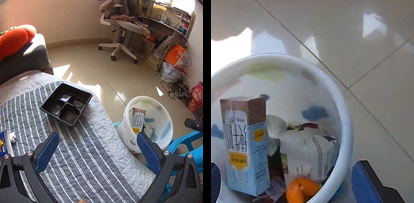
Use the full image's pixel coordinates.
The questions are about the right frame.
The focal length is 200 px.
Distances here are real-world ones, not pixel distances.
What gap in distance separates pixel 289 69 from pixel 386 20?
533 millimetres

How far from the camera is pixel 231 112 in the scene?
23.9cm

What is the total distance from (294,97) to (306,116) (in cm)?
3.6

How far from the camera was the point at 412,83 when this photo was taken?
0.543 m

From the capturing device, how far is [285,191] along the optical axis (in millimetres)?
260

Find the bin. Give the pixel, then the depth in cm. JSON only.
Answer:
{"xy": [345, 140], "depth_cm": 18.4}

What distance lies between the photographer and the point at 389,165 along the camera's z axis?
466 millimetres

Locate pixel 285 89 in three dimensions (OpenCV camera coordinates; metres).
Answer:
(-0.033, -0.015, 0.263)

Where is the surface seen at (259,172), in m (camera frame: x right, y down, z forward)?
(-0.060, 0.082, 0.237)

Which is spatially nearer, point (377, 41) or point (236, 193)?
point (236, 193)

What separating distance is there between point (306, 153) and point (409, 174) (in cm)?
32.4

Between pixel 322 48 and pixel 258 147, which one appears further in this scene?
pixel 322 48

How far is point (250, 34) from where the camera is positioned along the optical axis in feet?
2.207

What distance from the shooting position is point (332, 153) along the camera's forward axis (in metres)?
0.266

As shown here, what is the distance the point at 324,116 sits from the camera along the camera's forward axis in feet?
0.875

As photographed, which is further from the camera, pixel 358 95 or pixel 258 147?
pixel 358 95

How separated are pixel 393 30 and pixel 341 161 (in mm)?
569

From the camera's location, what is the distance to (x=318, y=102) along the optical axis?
0.253 meters
